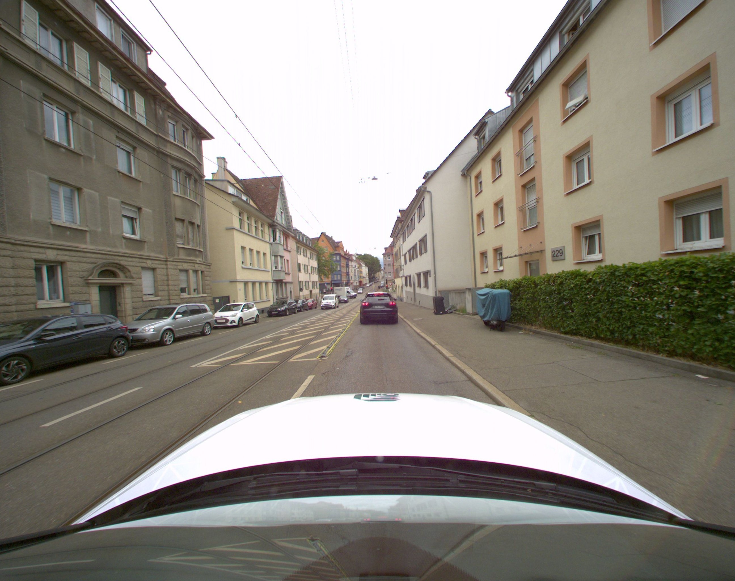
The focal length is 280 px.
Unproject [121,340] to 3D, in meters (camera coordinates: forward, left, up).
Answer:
(8.91, 8.15, -1.66)

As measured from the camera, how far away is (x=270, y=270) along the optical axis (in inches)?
1271

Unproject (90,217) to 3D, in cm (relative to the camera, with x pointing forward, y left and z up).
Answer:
(1223, 1256, 312)

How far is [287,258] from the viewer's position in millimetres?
39209

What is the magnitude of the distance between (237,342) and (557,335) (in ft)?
35.0

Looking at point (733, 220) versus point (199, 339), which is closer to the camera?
point (733, 220)

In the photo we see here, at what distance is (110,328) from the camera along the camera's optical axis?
336 inches

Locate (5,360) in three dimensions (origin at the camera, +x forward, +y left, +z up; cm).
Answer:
(599, 801, -154)

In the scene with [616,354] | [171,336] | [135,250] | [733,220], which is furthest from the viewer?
[135,250]

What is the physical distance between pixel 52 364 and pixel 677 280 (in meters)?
13.1

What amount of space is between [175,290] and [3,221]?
320 inches

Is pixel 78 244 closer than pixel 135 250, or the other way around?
pixel 78 244

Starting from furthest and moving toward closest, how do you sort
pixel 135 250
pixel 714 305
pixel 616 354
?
pixel 135 250
pixel 616 354
pixel 714 305

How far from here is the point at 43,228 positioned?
412 inches

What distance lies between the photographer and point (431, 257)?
2059 cm

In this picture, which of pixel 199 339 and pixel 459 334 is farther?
pixel 199 339

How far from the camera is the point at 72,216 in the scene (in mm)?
12097

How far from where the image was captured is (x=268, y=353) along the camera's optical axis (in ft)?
26.2

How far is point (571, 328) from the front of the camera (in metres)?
6.68

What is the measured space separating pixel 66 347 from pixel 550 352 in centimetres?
1187

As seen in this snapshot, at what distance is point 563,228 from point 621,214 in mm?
2473

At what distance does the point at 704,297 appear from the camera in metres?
3.90

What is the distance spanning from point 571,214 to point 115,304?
20.5m
